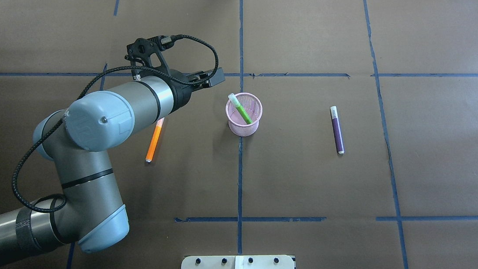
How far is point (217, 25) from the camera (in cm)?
96.0
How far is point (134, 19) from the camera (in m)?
0.965
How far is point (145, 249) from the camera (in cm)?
73.2
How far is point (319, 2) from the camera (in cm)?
99.0
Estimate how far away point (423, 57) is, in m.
0.928
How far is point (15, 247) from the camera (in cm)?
43.5
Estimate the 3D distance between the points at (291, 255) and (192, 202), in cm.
27.3
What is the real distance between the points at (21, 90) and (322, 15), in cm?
92.1
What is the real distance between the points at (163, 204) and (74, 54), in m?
0.533
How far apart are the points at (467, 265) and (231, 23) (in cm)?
89.5
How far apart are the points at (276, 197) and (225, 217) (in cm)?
13.7
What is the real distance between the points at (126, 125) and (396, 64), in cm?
80.2
